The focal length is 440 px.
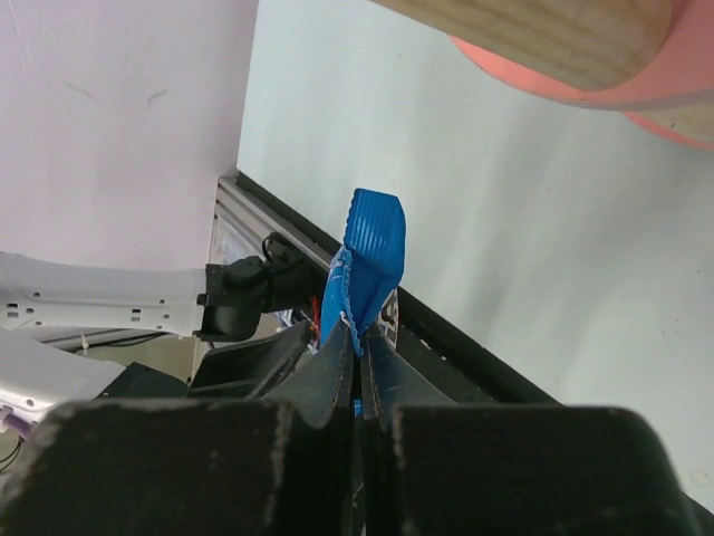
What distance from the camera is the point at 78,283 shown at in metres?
0.43

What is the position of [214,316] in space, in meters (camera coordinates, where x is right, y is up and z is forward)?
(-0.164, -0.051, 0.486)

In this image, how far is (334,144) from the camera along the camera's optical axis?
0.53m

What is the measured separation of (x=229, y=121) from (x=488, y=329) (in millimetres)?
575

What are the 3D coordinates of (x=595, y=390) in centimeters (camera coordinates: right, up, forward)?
(17.2, -8.8, 31.8)

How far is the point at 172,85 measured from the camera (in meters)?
0.66

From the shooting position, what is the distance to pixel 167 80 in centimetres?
65.1

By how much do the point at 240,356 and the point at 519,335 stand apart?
232 millimetres

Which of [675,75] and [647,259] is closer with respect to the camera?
[675,75]

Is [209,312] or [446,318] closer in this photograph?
[446,318]

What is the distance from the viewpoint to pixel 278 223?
62.9 centimetres

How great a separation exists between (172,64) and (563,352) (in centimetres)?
65.2

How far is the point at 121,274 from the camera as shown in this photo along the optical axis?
1.486ft

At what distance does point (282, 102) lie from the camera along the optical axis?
601 mm

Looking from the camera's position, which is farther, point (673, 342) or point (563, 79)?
point (673, 342)

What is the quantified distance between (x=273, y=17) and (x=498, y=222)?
0.45 metres

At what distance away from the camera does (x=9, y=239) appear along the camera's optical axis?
0.62 meters

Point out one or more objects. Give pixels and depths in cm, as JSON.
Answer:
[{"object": "bag", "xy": [368, 251], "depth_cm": 14.4}]
